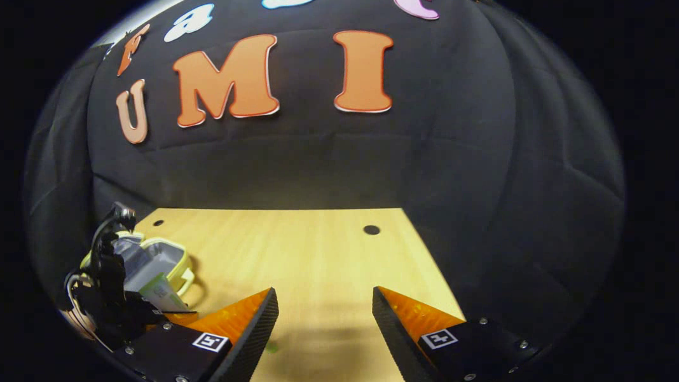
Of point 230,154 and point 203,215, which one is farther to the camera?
point 203,215

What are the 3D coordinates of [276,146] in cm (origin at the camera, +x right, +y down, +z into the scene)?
(-19.1, -15.9, 60.1)

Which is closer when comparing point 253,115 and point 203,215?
point 253,115

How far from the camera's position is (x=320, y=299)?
14.23 inches

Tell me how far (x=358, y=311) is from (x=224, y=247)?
16.63 inches

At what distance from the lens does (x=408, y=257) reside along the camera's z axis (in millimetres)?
493

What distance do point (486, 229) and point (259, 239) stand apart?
75.1cm

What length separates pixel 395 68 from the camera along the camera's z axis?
48.1cm

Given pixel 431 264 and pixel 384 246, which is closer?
pixel 431 264

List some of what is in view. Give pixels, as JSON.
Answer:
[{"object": "sachet", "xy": [162, 292]}]

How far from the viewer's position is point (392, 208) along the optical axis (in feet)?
2.496

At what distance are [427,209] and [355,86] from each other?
1.850ft

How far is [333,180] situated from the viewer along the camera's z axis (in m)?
0.685

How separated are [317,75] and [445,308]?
0.717 m

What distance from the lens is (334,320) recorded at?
31.2 centimetres

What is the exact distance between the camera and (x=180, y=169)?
60.4cm

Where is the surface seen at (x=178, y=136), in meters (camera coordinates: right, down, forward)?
(-0.553, -0.231, 0.530)

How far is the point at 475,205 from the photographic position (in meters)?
0.598
